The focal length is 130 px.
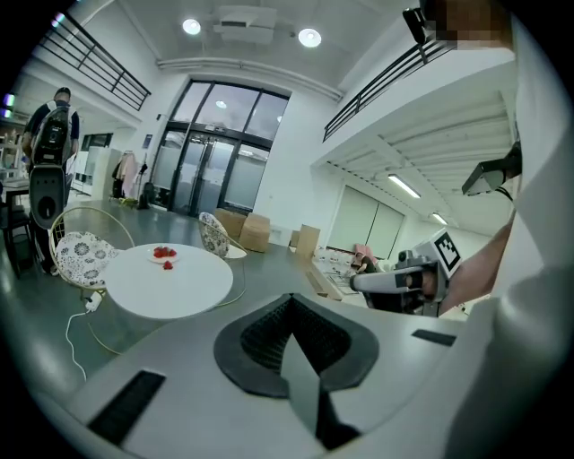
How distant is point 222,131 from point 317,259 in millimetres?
4556

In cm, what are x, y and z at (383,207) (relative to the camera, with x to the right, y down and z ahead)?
(340.1, -77.9, 420.8)

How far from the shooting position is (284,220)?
3.65 m

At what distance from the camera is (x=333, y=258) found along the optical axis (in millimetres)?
3963

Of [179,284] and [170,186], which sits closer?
[179,284]

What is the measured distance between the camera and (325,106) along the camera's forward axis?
312.5 cm

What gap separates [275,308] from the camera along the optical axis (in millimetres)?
90

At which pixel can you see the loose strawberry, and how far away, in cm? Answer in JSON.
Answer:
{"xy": [167, 264], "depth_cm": 40.3}

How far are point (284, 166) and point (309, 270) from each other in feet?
8.74

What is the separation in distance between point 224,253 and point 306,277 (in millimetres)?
1760

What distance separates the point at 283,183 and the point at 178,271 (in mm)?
3353

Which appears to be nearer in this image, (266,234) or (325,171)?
(266,234)

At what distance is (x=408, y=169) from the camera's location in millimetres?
2003

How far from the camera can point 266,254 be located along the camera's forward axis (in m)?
2.84

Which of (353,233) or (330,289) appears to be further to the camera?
(353,233)

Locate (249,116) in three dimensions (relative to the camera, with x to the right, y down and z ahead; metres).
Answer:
(-1.076, -3.199, 3.121)

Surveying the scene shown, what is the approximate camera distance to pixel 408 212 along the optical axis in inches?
173.90

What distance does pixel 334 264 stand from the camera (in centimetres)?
386.3
